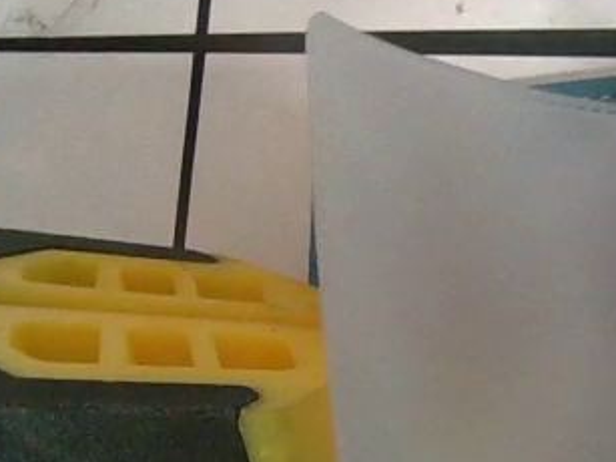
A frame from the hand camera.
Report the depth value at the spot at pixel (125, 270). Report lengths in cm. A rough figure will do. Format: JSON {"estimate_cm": 12}
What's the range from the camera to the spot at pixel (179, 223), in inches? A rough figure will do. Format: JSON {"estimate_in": 7}
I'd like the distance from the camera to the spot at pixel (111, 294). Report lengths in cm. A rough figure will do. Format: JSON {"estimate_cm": 11}
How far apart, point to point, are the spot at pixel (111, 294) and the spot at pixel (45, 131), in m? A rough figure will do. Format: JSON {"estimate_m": 0.11}
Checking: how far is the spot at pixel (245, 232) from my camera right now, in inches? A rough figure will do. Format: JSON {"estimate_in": 6}
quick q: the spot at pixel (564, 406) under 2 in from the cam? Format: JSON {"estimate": false}
